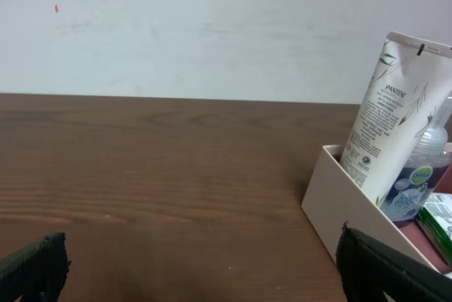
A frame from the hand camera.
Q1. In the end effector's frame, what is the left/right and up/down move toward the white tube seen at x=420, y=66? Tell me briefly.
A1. Go 17.1 centimeters right and 3.1 centimeters up.

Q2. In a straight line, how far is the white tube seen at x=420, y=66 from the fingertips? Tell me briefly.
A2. Distance is 22.9 centimeters.

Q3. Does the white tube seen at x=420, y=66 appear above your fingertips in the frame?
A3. Yes.

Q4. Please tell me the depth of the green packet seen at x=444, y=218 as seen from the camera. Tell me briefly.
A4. About 31.1 centimeters.

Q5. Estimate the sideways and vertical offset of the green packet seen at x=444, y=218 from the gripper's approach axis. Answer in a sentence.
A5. It's 27.4 centimeters right and 13.7 centimeters down in the gripper's frame.

